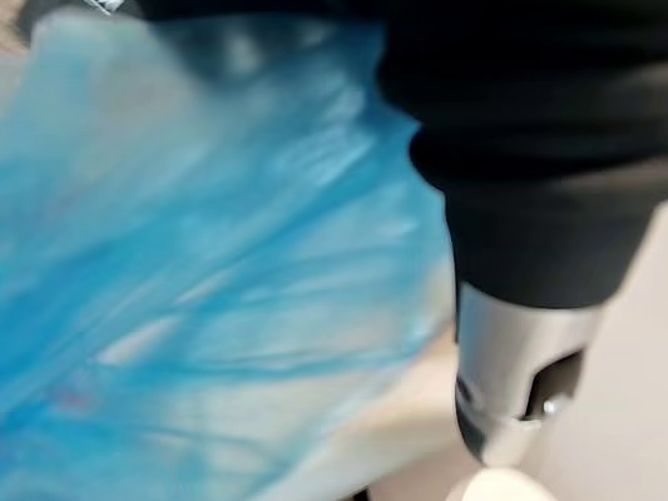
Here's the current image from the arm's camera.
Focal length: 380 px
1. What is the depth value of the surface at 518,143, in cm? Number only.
6.6
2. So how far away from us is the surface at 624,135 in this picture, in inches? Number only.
2.4
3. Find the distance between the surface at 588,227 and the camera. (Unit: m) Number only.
0.072
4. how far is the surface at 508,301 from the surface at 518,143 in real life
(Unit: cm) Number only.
4.5
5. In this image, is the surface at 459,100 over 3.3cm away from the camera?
Yep
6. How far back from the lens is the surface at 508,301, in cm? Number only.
9.6
